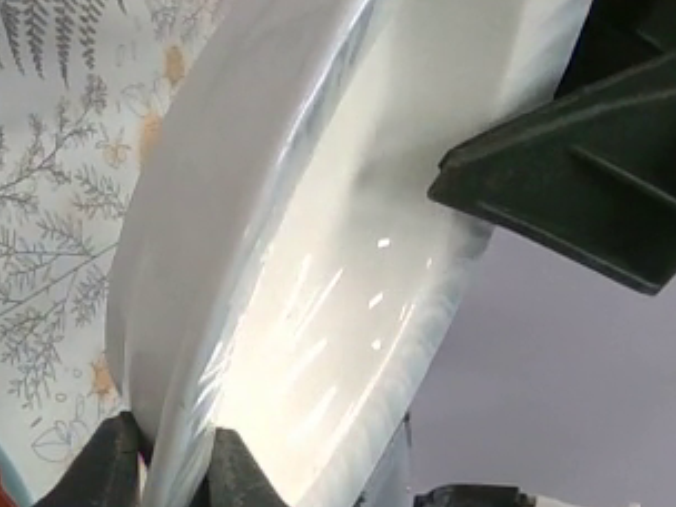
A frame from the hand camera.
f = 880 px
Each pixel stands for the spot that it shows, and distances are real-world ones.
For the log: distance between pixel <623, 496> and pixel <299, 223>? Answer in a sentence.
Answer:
That's roughly 29.4 inches.
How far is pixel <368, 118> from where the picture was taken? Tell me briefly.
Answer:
8.4 inches, roughly.
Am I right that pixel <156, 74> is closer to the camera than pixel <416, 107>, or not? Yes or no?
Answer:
No.
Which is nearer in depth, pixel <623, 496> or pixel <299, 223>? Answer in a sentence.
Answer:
The nearer one is pixel <299, 223>.
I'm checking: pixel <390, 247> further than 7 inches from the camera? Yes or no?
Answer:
Yes.
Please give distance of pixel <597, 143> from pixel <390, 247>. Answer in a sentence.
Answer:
It's about 2.1 inches.
